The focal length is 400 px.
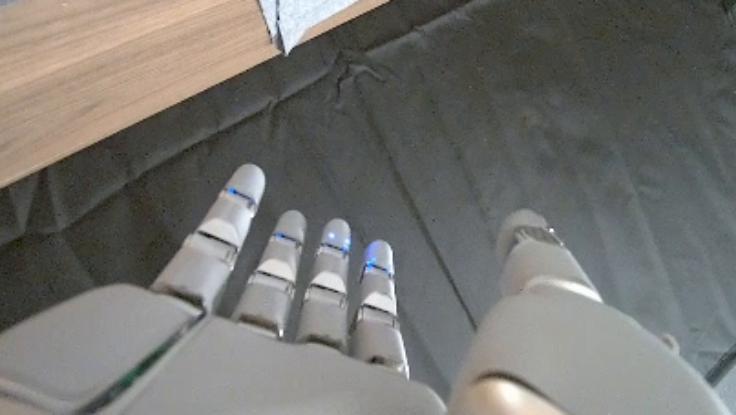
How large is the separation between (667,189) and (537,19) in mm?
386

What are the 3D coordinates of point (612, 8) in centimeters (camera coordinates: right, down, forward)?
(44.3, -32.9, 77.3)

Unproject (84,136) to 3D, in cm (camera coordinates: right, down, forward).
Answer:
(-30.0, -6.8, 43.0)

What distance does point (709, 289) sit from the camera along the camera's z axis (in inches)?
31.09

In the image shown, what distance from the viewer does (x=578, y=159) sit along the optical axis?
0.712 meters

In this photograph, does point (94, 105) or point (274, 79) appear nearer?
point (94, 105)

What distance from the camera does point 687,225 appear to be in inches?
30.93

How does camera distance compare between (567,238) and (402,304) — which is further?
(567,238)

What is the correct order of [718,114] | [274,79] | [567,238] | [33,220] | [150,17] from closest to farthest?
[150,17] < [33,220] < [274,79] < [567,238] < [718,114]

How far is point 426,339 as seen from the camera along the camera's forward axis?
572mm

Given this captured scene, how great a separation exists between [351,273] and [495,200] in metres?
0.261

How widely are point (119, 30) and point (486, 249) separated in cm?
51.9

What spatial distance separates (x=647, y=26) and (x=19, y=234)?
1.024 meters

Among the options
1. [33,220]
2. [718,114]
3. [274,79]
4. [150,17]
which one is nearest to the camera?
[150,17]

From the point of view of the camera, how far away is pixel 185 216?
1.579ft

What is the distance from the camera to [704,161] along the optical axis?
81.5 centimetres

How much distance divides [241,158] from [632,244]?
684mm

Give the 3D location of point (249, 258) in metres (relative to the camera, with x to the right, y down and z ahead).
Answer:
(-0.149, 0.061, 0.500)

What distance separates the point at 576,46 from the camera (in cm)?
73.6

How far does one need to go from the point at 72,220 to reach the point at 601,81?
0.832 meters

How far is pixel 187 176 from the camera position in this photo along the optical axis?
488 mm

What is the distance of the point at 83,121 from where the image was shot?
400 mm
